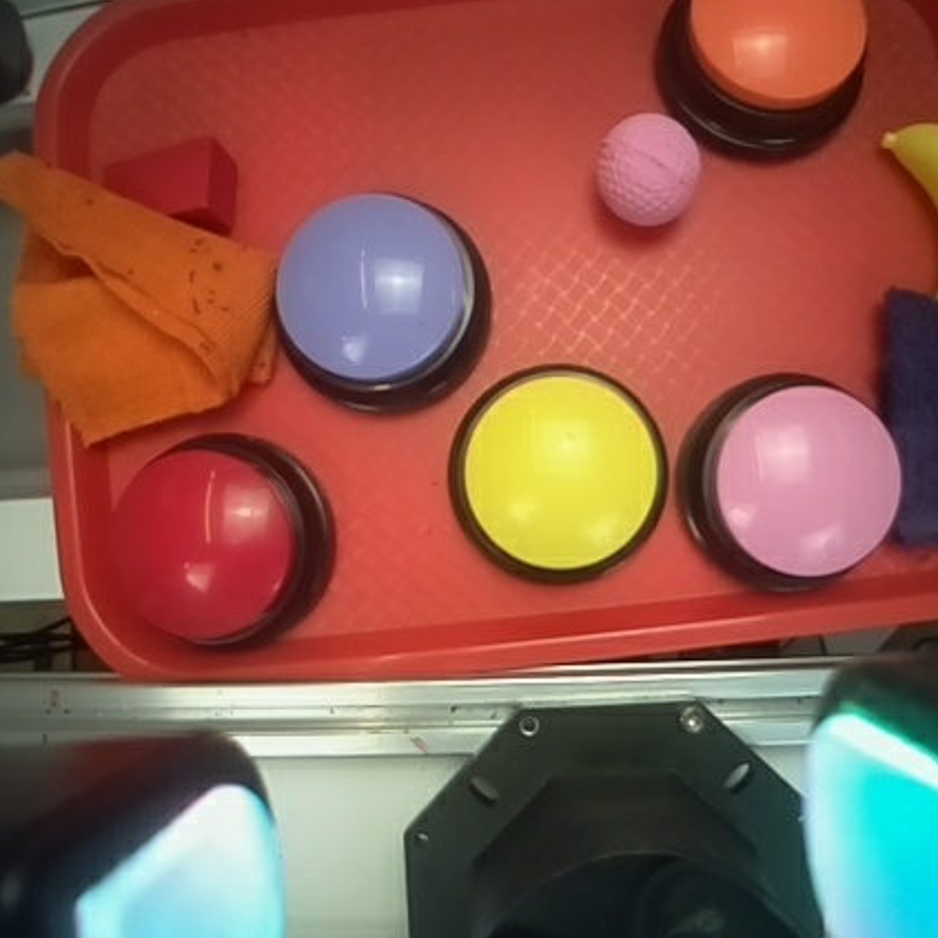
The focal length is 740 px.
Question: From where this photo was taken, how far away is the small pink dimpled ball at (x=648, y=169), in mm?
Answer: 276 millimeters

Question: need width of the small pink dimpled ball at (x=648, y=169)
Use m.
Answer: 0.041 meters

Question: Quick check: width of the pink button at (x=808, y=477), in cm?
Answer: 7.2 centimeters

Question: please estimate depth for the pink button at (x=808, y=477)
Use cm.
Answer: 27.5 centimeters

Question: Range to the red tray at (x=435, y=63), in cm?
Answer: 31.0 centimeters

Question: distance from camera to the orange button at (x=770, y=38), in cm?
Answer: 27.2 centimeters

